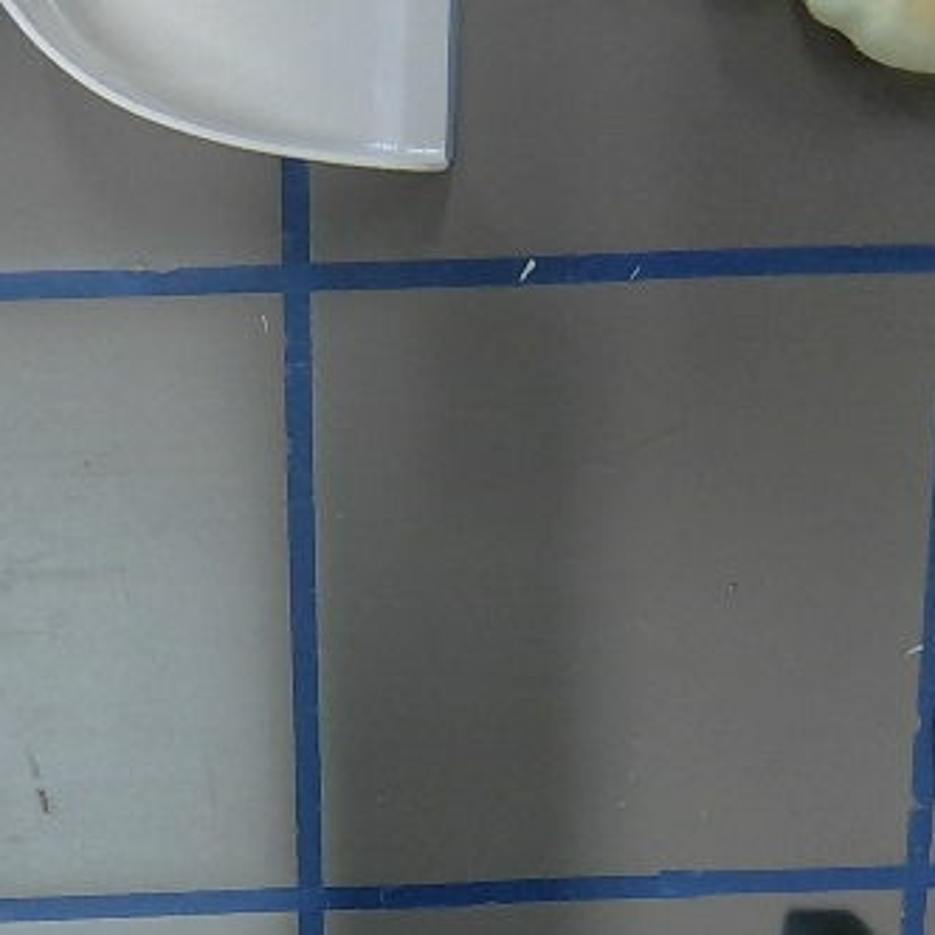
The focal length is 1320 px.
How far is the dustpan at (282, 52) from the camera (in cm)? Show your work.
Actual size ~ 13.8 cm
Endpoints: (46, 52), (452, 52)
Size in the image = 452 - 46 = 406 px
Distance = focal length * actual size / size in the image = 1320 * 13.8 / 406 = 44.9 cm
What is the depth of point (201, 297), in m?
0.47
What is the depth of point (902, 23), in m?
0.43
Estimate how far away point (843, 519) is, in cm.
48.9
